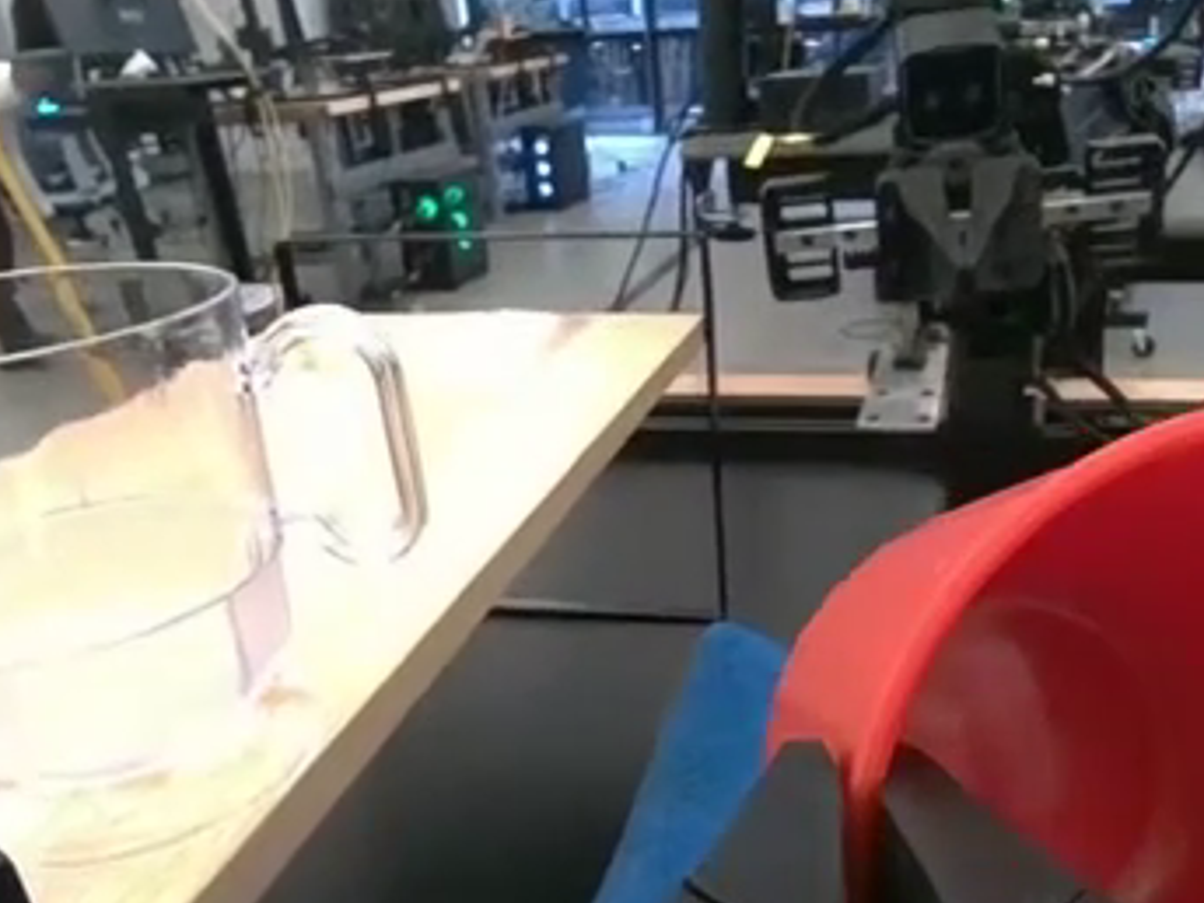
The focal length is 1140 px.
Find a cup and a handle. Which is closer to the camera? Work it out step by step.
Cup: at (19, 495), depth ≈ 15.9 cm
Handle: at (313, 334), depth ≈ 19.2 cm
Depths: 15.9 < 19.2
Closer: cup
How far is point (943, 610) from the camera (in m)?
0.096
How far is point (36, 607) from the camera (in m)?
0.166
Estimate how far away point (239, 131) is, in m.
4.638
